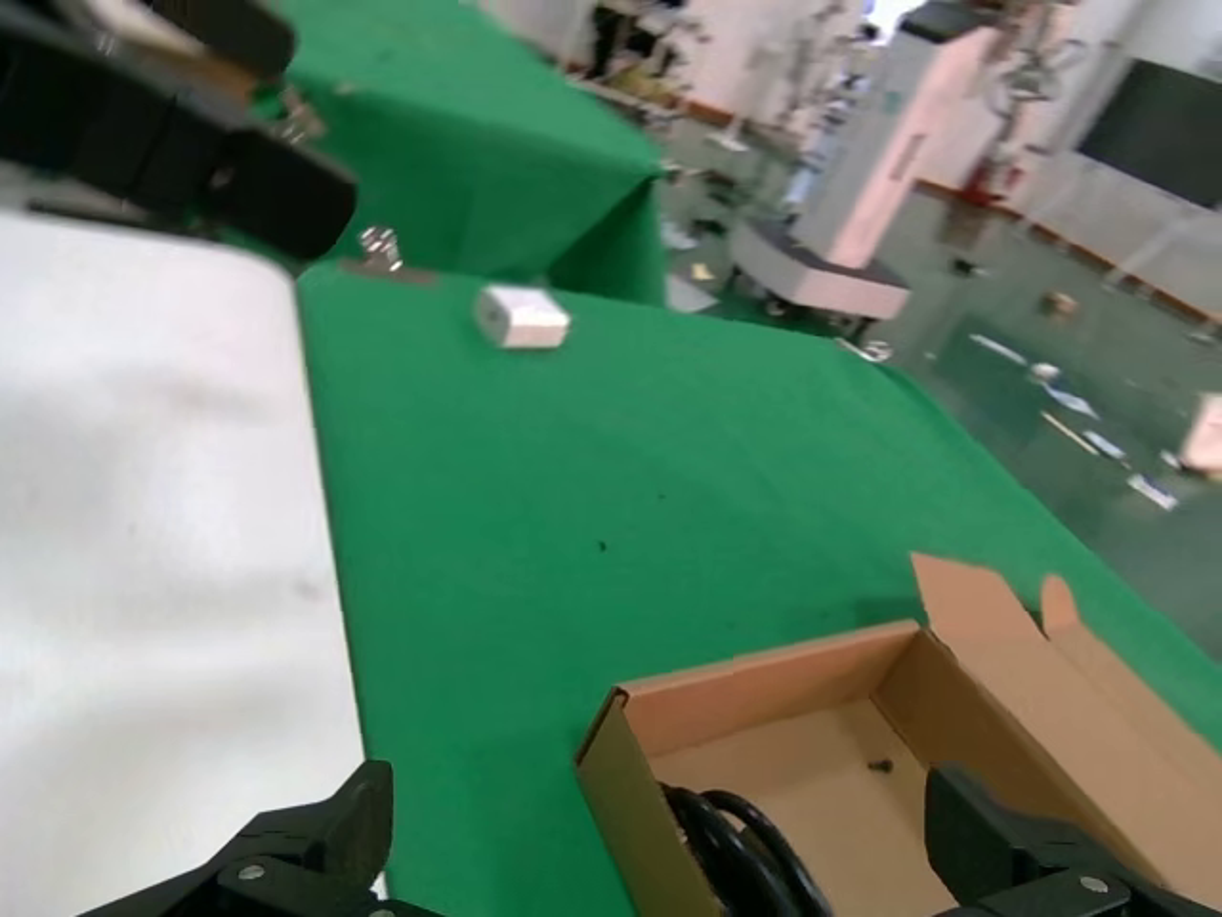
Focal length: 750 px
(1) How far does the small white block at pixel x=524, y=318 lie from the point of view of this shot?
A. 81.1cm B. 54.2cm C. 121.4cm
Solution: B
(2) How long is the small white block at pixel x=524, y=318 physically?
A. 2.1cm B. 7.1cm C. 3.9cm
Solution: B
